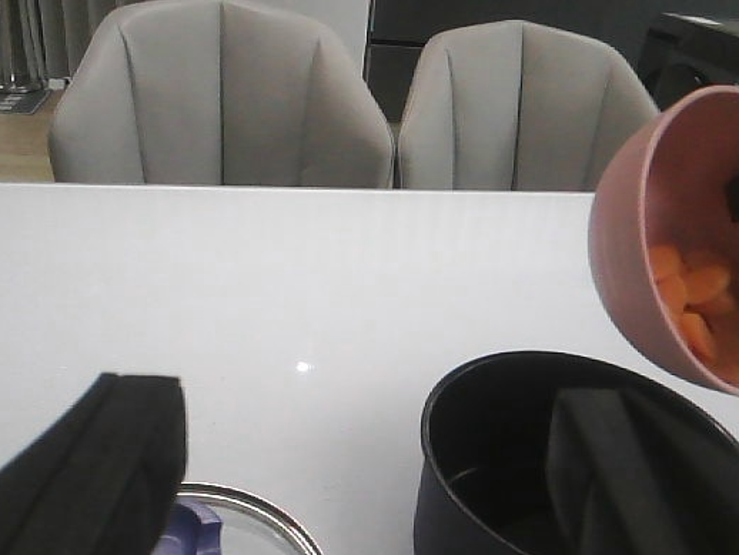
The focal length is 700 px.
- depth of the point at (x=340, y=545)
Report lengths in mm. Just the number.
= 393
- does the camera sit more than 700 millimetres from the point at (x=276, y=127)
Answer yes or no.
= Yes.
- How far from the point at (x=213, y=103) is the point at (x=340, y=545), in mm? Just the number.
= 841
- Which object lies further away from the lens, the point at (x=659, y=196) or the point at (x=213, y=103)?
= point at (x=213, y=103)
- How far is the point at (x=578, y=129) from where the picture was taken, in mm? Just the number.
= 1180
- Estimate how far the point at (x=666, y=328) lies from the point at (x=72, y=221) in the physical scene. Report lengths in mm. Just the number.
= 619
